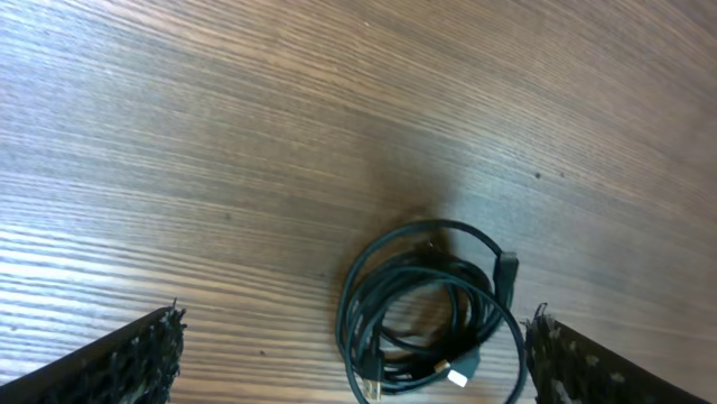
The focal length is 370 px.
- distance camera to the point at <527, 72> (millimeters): 265
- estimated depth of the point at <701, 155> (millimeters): 348
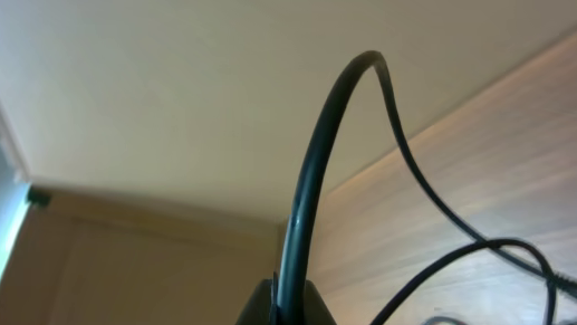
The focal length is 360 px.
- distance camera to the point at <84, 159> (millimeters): 901
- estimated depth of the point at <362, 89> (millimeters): 583
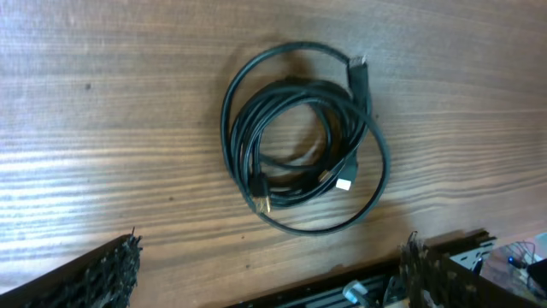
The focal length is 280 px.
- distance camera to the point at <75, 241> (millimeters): 232
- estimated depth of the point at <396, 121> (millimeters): 305
